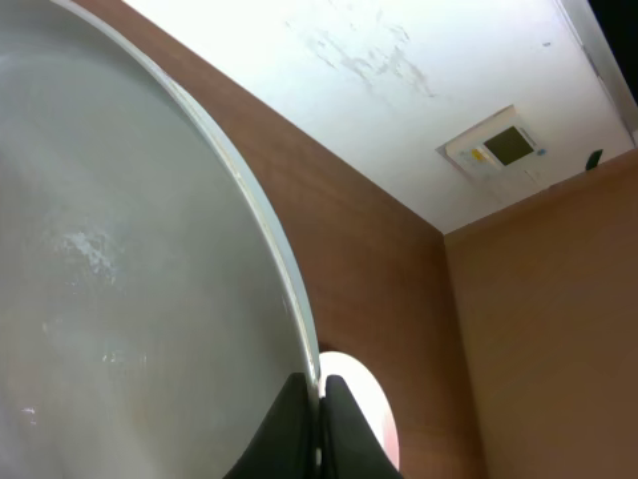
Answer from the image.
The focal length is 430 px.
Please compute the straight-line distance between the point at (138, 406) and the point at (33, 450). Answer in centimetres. 4.4 cm
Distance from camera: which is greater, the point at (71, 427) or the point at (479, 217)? The point at (479, 217)
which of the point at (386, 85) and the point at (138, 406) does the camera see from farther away The point at (386, 85)
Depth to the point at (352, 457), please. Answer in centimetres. 6.0 cm
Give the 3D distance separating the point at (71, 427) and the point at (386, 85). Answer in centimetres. 59.3 cm
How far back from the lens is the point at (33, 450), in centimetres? 13.4 cm
